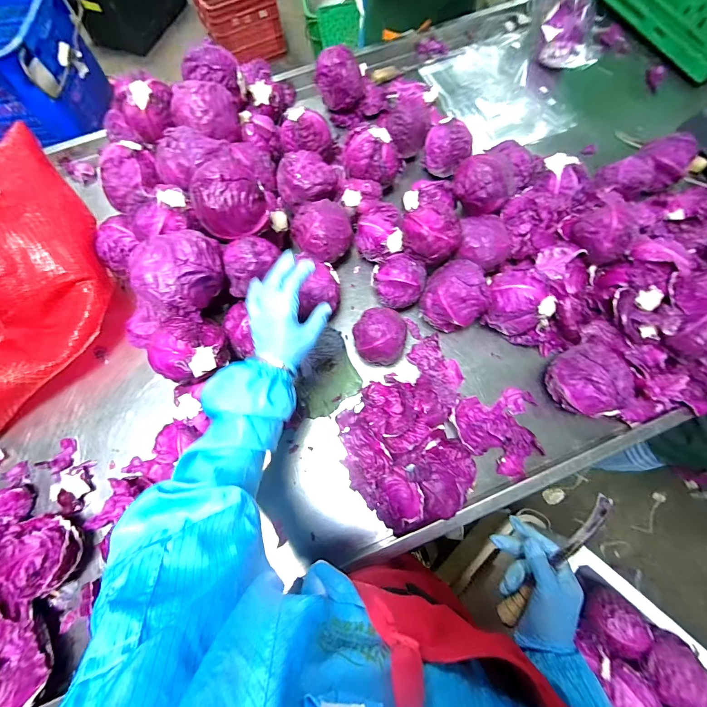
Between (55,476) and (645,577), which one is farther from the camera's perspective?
(645,577)

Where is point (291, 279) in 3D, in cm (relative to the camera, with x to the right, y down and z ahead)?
(-8.2, -9.7, 41.0)

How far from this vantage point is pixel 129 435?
1.924ft

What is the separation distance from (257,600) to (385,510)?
361 millimetres

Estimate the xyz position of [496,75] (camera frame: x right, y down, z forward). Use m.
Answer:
(0.362, -0.702, 0.788)

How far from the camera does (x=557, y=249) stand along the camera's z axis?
57.1 centimetres

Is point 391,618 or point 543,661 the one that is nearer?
point 391,618

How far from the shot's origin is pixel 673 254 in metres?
0.53

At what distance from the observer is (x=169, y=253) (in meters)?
0.44

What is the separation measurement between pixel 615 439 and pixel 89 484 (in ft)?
2.98

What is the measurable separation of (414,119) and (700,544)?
172.2cm

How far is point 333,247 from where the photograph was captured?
0.60m

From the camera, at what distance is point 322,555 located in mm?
513

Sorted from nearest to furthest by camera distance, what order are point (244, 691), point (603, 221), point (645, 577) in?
1. point (244, 691)
2. point (603, 221)
3. point (645, 577)

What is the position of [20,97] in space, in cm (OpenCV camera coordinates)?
(-87.8, -67.6, 82.3)

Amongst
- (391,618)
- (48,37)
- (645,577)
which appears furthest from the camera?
(645,577)

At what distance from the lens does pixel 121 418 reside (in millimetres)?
592

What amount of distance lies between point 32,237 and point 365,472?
2.234 ft

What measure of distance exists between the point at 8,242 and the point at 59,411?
0.31 m

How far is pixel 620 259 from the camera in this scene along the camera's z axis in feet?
1.85

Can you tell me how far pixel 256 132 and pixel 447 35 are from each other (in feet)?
2.02

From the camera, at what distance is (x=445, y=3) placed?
86.9cm

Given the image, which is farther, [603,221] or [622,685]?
[622,685]
